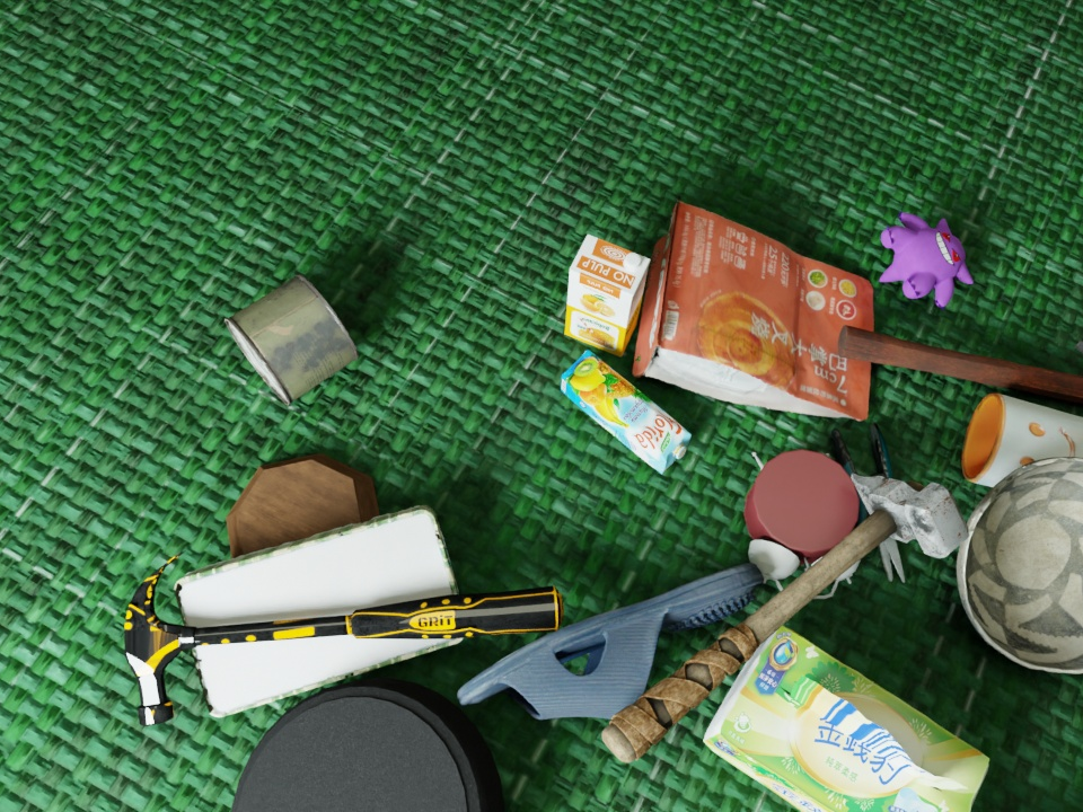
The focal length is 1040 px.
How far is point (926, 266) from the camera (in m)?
0.984
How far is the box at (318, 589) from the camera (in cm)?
81.4
